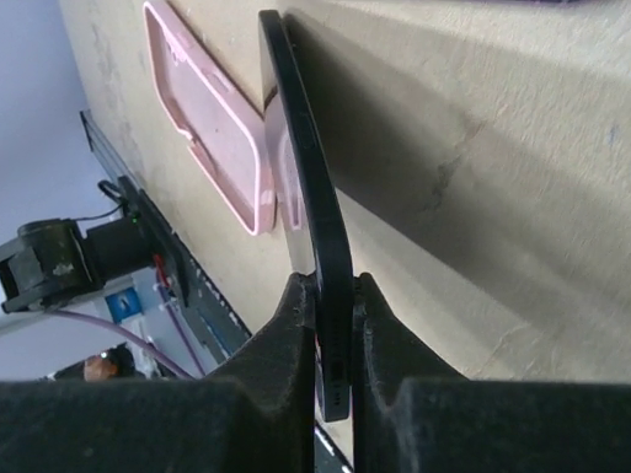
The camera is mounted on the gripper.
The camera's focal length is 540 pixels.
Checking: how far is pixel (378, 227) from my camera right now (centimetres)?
20.8 centimetres
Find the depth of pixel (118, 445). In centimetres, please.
3.3 centimetres
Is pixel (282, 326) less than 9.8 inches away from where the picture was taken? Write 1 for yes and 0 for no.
1
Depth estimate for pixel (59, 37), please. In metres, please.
0.724 metres
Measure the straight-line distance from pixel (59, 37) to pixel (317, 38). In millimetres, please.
658 millimetres
